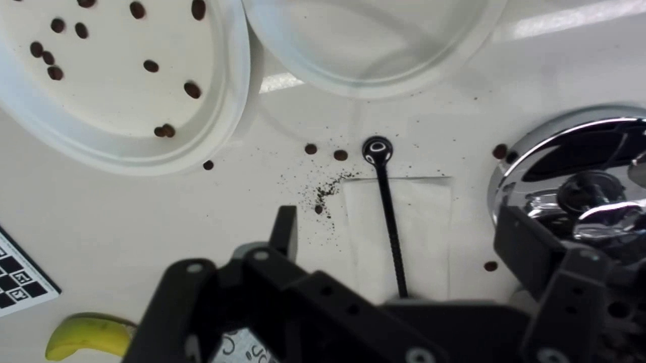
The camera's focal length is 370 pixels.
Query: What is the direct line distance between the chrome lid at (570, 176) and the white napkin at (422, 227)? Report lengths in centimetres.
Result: approx 10.7 cm
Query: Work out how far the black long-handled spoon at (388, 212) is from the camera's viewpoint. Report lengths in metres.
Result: Somewhere near 0.289 m.
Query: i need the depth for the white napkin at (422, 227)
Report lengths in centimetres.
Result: 29.9 cm from the camera.
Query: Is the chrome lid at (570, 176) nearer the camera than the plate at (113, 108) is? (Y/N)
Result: Y
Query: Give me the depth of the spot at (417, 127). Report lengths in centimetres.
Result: Roughly 25.4 cm from the viewpoint.
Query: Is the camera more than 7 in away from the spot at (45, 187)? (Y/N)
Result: Y
